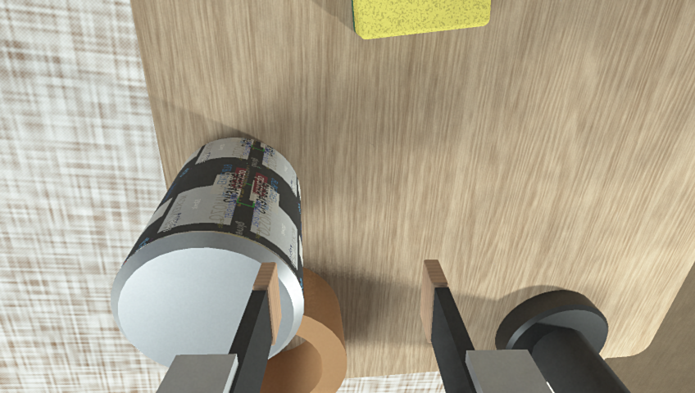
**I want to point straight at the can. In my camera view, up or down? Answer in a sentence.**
The gripper should go up.

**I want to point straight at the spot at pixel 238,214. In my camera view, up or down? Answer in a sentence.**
The gripper should go up.

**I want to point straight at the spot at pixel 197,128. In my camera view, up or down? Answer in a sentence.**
The gripper should go up.

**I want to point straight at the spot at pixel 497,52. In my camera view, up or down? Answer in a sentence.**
The gripper should go up.

